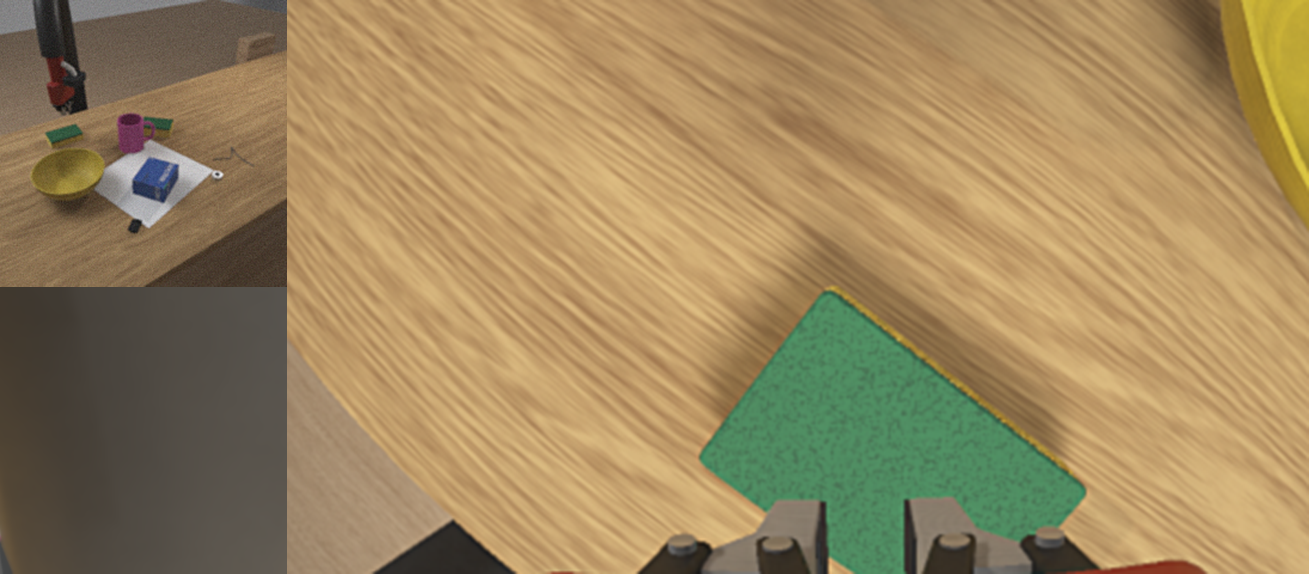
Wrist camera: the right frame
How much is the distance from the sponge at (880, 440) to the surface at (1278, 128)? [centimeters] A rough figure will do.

Approximately 15 cm.

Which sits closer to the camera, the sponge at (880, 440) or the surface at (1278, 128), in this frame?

The surface at (1278, 128).

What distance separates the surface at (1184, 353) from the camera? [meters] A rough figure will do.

Approximately 0.19 m.

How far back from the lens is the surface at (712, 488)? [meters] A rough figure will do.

Approximately 0.22 m.

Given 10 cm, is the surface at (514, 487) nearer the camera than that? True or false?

False.

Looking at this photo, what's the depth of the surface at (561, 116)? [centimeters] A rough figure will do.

Approximately 22 cm.

